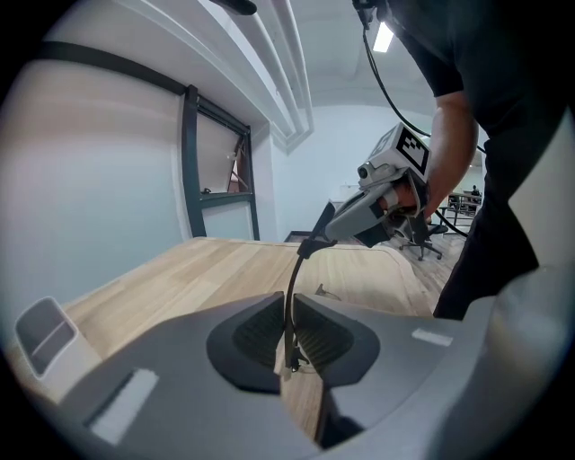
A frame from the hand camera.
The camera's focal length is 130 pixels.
Question: Where along the depth axis is the point at (284, 233), counting from the camera?
Answer: about 2345 mm

Question: Which is at less depth: the point at (217, 122) or the point at (287, 211)?
Answer: the point at (217, 122)

Question: closer to camera: the point at (326, 132) or the point at (370, 191)?
Answer: the point at (370, 191)

Question: What is the depth value of the point at (189, 292)?
Answer: about 221 mm

Question: What's the depth of the point at (407, 224) in this frame?
Answer: about 153 mm

Question: How far apart are the point at (287, 211) and the point at (217, 122) in real space, point to point?
Answer: about 1786 mm

